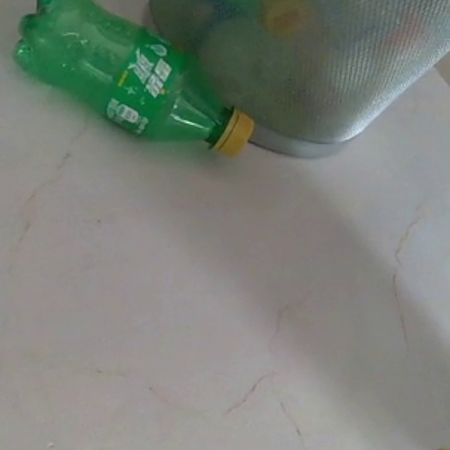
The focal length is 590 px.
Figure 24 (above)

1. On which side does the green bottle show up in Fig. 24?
Left
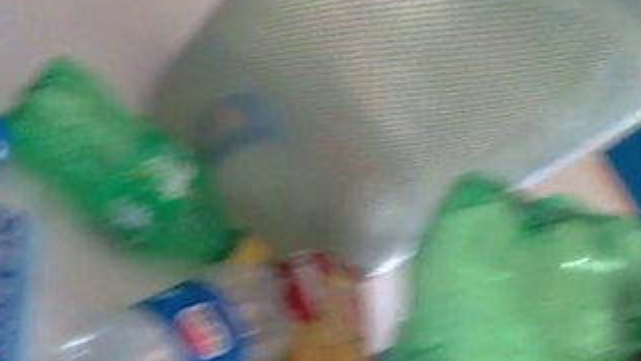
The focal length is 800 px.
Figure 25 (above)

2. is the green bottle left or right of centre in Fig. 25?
Left
